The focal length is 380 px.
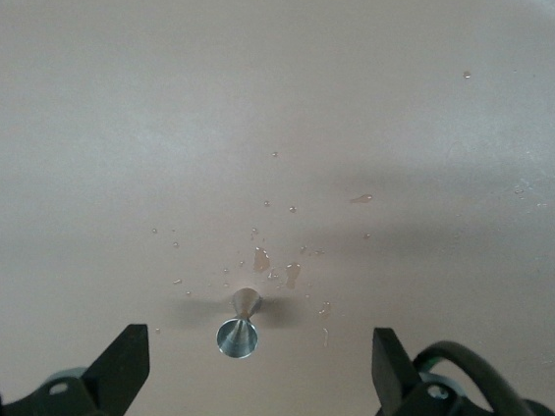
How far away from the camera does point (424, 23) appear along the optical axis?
504 millimetres

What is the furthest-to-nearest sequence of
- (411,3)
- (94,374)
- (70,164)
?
(70,164) > (411,3) > (94,374)

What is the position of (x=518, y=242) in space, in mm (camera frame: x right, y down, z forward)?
(348, 50, 540)

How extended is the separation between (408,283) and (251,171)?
0.908 feet

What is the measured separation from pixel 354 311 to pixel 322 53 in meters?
0.367

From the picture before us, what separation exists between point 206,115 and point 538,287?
1.771ft

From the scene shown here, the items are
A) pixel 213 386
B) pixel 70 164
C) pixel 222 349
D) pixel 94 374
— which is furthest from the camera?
pixel 213 386

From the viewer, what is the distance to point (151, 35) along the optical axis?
0.510 meters

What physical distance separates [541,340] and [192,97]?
2.036 feet

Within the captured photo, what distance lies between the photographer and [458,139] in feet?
1.715

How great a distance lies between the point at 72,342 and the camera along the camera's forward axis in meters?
0.567

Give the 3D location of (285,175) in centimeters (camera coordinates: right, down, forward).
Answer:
(1.1, -4.6, 53.1)

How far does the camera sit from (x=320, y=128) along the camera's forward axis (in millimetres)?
523

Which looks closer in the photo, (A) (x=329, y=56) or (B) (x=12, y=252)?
(A) (x=329, y=56)

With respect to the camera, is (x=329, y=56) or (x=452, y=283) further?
(x=452, y=283)

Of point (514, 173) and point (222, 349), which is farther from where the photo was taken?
point (514, 173)

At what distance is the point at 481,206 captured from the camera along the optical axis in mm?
534

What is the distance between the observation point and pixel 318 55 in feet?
1.676

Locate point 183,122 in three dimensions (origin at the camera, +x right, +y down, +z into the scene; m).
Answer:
(-0.130, -0.118, 0.524)

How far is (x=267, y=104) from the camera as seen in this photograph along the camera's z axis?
0.520 m

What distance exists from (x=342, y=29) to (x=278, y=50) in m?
0.090

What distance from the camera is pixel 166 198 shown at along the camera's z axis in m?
0.538
